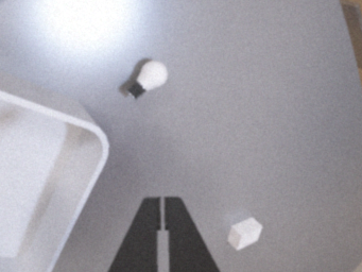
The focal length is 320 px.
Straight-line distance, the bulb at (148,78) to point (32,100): 9.3 centimeters.
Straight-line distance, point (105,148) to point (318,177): 44.0 centimeters.
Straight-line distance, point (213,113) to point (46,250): 20.0 centimeters.
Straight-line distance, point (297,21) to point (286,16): 2.3 centimeters.
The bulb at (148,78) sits 23.5 centimeters from the camera.
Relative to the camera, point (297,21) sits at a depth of 32.3 centimeters.
